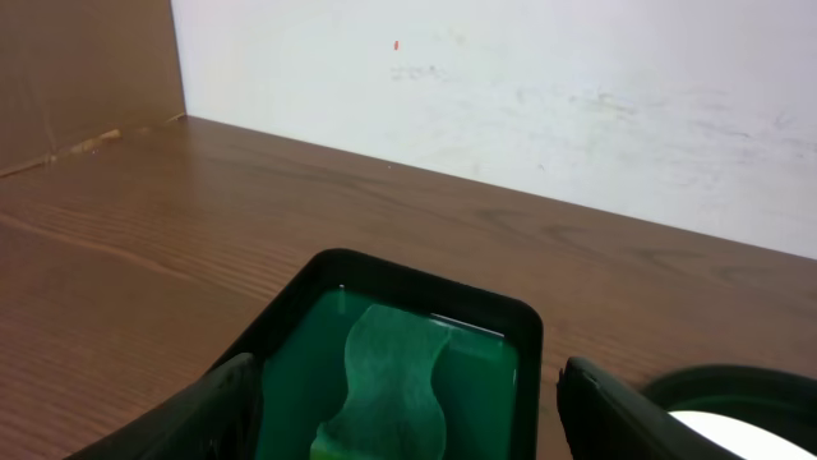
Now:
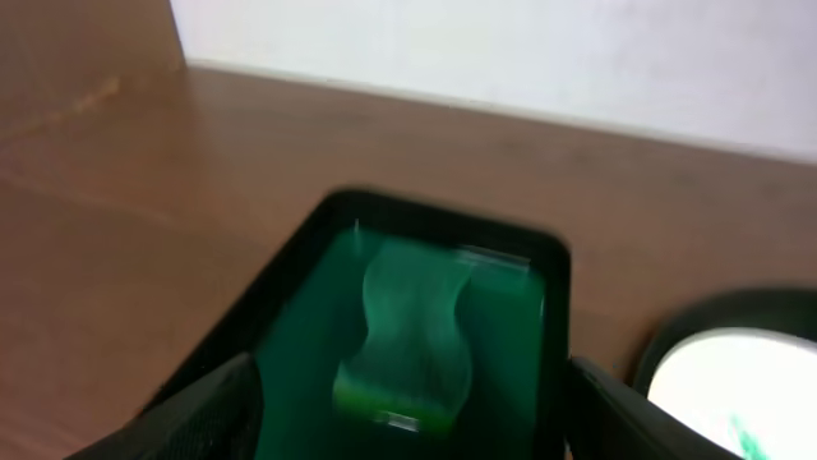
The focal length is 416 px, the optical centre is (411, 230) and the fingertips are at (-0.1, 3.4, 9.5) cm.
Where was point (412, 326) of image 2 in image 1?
[390, 390]
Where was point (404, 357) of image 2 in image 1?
[381, 422]
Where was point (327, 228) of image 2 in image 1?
[314, 285]
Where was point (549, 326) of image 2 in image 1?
[521, 396]
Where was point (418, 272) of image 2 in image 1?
[399, 335]
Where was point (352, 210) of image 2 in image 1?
[339, 268]
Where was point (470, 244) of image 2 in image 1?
[449, 311]
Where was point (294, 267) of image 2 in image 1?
[279, 324]
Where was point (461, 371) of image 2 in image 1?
[436, 438]
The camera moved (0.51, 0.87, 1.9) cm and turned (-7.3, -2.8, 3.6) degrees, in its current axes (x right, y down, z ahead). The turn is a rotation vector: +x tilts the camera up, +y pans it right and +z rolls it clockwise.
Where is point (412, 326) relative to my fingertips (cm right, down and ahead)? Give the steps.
Match in image 1: (390, 390)
Lens distortion: small
Without the rotation = (390, 390) rotated by (7.3, 2.8, -3.6) degrees = (419, 332)
Parallax in x = 419 - 412 = 7 px, too small to triangulate
Depth by eye ~ 24.8 cm
Right of the camera = (x - centre x) * depth / focal length = (412 - 411) * 24.8 / 416 = 0.1 cm
Down from the camera = (y - centre y) * depth / focal length = (326 - 230) * 24.8 / 416 = 5.7 cm
From the fingertips = (right, down, depth) - fingertips = (0.1, 5.7, 24.8) - (-0.1, 3.4, 9.5) = (0.2, 2.3, 15.3) cm
Between the fingers? no
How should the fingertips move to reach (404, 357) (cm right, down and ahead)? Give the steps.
Match in image 1: (381, 422)
Lens distortion: small
Without the rotation = (381, 422) rotated by (7.3, 2.8, -3.6) degrees = (412, 362)
Parallax in x = 412 - 404 = 8 px, too small to triangulate
Depth by eye ~ 23.1 cm
Right of the camera = (x - centre x) * depth / focal length = (404 - 411) * 23.1 / 416 = -0.4 cm
Down from the camera = (y - centre y) * depth / focal length = (357 - 230) * 23.1 / 416 = 7.1 cm
From the fingertips = (right, down, depth) - fingertips = (-0.4, 7.1, 23.1) - (-0.1, 3.4, 9.5) = (-0.3, 3.7, 13.6) cm
Between the fingers? no
